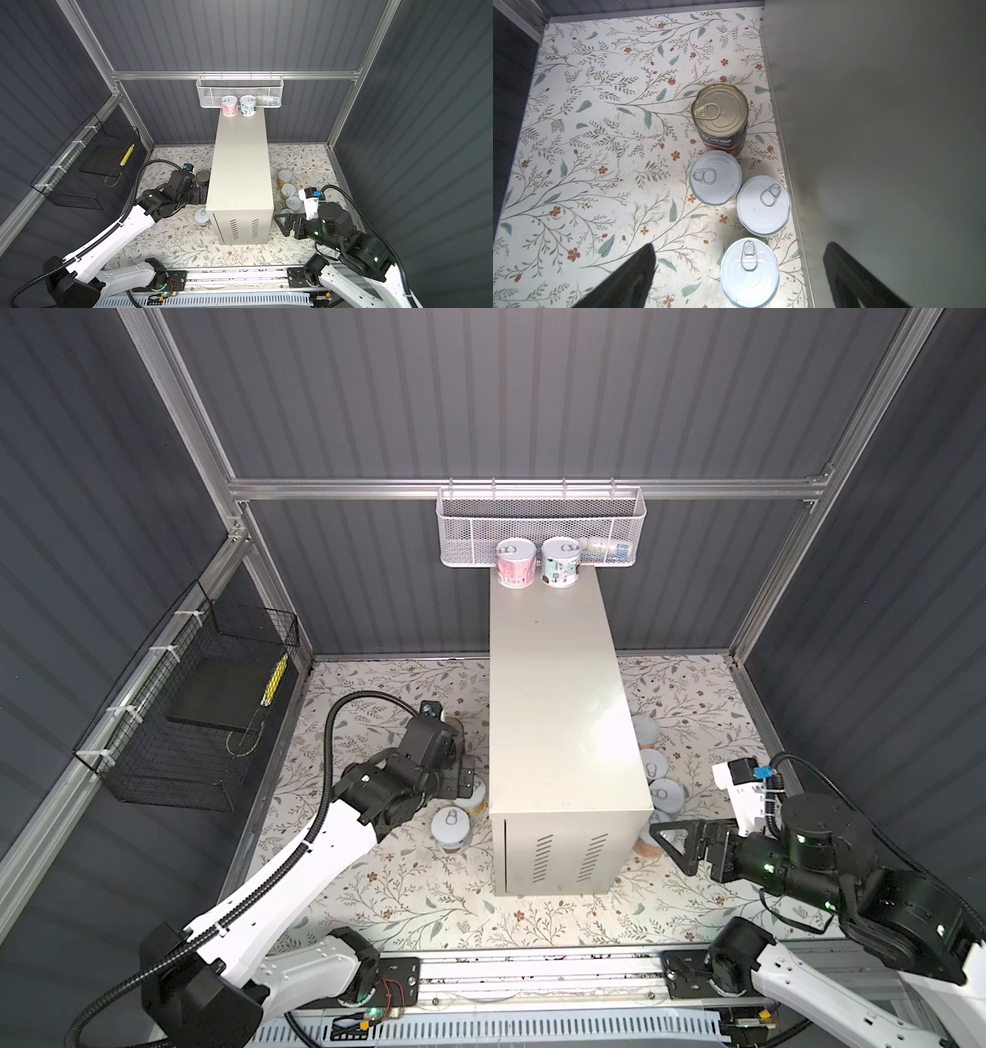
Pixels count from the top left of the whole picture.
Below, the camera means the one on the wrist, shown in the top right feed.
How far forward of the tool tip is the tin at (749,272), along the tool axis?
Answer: 6.9cm ahead.
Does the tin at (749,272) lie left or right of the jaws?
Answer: Going by the photo, right.
